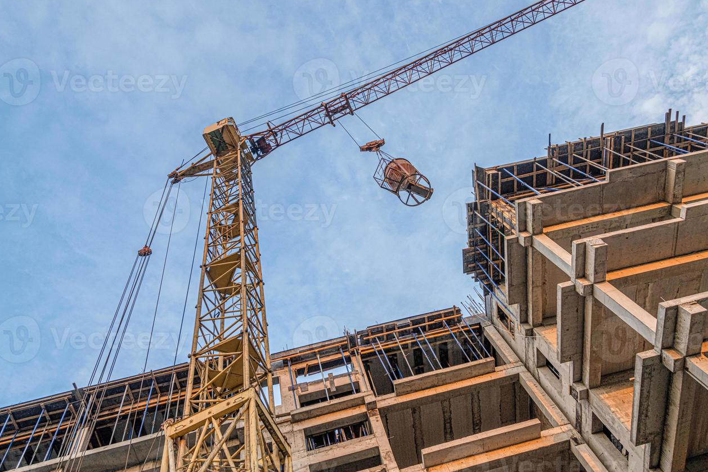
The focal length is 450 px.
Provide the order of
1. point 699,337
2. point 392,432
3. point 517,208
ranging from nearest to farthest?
1. point 699,337
2. point 517,208
3. point 392,432

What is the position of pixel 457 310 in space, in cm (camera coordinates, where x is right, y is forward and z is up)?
(621, 2697, -445)

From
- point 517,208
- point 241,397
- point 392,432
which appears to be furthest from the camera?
point 392,432

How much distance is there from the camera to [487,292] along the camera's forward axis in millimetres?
24526

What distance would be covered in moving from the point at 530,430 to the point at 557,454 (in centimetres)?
138

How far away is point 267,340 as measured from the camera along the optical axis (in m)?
17.9

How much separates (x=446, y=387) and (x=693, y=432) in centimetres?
968

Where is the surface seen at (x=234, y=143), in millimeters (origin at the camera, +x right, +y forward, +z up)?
(-7423, 27734, 5722)

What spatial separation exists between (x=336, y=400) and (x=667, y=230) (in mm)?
14747

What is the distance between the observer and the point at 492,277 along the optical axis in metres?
23.2

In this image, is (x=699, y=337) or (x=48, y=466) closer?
(x=699, y=337)

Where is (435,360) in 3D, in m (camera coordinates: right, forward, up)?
(4.75, 26.40, -7.28)

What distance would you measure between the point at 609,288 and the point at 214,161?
23361 mm

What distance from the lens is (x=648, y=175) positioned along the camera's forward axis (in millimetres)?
17859

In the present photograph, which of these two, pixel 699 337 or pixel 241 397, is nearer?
pixel 699 337

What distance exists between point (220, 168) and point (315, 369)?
42.7ft

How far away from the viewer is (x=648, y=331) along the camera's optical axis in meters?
11.7

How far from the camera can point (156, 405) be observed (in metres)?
23.8

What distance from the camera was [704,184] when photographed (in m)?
18.1

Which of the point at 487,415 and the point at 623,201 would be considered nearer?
the point at 623,201

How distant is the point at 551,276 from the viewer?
1833cm

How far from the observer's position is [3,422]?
78.6 ft

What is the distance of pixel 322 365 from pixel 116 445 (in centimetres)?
1034
